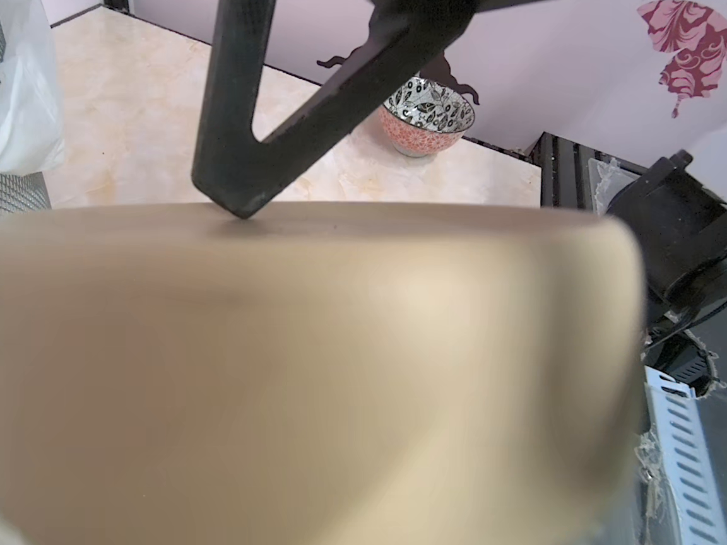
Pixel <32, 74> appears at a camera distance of 0.141 meters.
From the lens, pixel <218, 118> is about 0.074 meters away.
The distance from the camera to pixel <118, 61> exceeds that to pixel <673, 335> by 0.131 meters.
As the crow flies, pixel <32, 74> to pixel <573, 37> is 0.641 meters.
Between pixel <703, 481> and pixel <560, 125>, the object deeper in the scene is pixel <560, 125>.
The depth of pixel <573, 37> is 0.598 meters.
